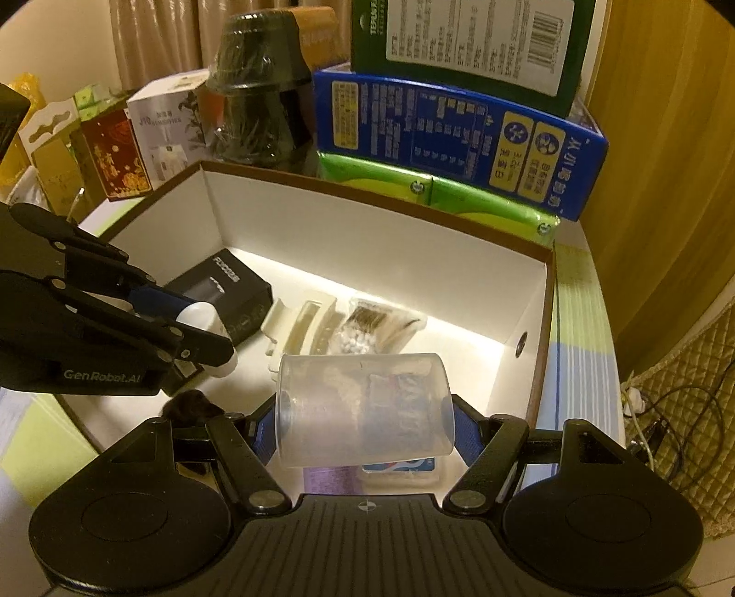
Q1. distance camera the spot at pixel column 84, row 246
Round it. Don't use digits.
A1. fourteen centimetres

Q2. Along the viewing direction, how far away is the spot at pixel column 383, row 210? Round it. Don't use digits.
A2. twenty-six centimetres

Q3. depth of the translucent plastic cup at column 363, row 409
Round it. Don't use digits.
A3. twelve centimetres

Q4. Determine the additional camera distance of the spot at pixel column 341, row 57 over the spot at pixel column 359, row 486. Round it. Don't use digits.
A4. twelve centimetres

Q5. Please tell me the depth of the spot at pixel column 620, row 93 as seen from the camera. Round it. Don't use digits.
A5. thirty centimetres

